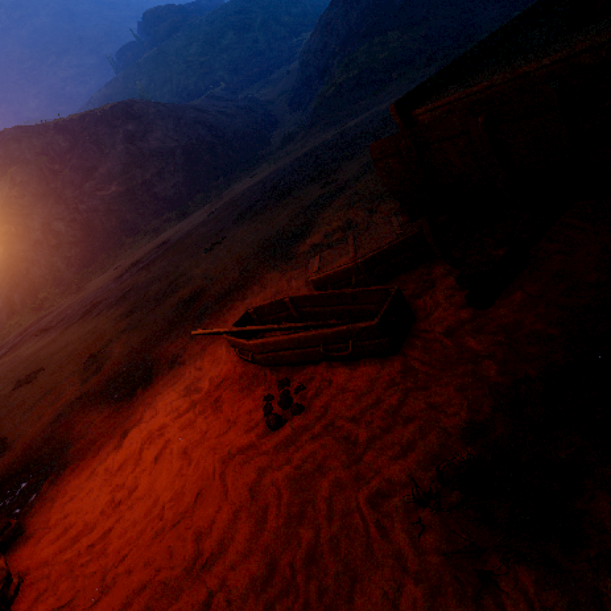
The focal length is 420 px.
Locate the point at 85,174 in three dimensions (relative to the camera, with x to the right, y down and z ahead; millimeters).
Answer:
(-15730, -9348, 28252)

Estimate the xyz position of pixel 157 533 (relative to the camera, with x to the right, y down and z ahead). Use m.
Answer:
(-1.07, 1.61, 3.12)

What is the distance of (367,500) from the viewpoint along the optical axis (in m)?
2.48

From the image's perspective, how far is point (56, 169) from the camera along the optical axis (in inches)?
1171

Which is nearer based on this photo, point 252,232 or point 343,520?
point 343,520

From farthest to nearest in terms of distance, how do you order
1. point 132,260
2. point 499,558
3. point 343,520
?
point 132,260 → point 343,520 → point 499,558

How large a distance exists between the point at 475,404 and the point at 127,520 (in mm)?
2764

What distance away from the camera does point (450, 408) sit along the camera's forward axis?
270 cm

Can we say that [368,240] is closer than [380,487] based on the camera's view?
No

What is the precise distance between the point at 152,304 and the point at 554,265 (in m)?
8.16

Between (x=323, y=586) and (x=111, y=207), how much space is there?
29.8m

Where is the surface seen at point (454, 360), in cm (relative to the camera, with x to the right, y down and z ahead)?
(102, 36, 305)

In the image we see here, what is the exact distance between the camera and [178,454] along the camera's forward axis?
3817 mm

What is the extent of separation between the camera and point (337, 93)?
23854mm

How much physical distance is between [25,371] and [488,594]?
11819 millimetres

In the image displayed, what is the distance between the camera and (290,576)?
234cm

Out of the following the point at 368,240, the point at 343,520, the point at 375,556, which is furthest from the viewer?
the point at 368,240

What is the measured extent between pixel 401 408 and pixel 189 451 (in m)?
1.97

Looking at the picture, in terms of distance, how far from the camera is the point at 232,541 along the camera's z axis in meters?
2.72

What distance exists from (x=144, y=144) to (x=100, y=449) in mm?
29614

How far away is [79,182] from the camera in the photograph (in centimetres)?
2797

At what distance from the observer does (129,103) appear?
103 ft
